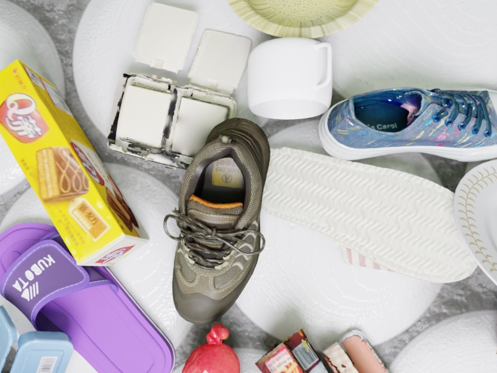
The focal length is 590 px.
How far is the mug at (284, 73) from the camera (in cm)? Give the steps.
Edge pixels: (247, 78), (332, 78)
Actual size across the line of sight ≈ 9.3 cm
Apparent size = 332 - 247 = 85 px
Distance from the camera = focal length · actual size / apparent size = 590 · 9.3 / 85 = 64.6 cm
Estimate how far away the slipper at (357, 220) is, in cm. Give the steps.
Edge pixels: (261, 203), (477, 264)
Actual size across the line of sight ≈ 25.1 cm
Apparent size = √((477 - 261)² + (264 - 203)²) = 224 px
Distance from the camera = focal length · actual size / apparent size = 590 · 25.1 / 224 = 66.1 cm
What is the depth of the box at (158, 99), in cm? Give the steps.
Edge pixels: (196, 12), (154, 162)
Actual size across the line of sight ≈ 18.3 cm
Apparent size = √((196 - 154)² + (162 - 12)²) = 156 px
Distance from the camera = focal length · actual size / apparent size = 590 · 18.3 / 156 = 69.2 cm
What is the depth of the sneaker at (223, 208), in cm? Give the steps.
Edge pixels: (221, 122), (209, 322)
Actual size across the line of sight ≈ 21.0 cm
Apparent size = √((221 - 209)² + (322 - 122)²) = 200 px
Distance from the camera = focal length · actual size / apparent size = 590 · 21.0 / 200 = 62.0 cm
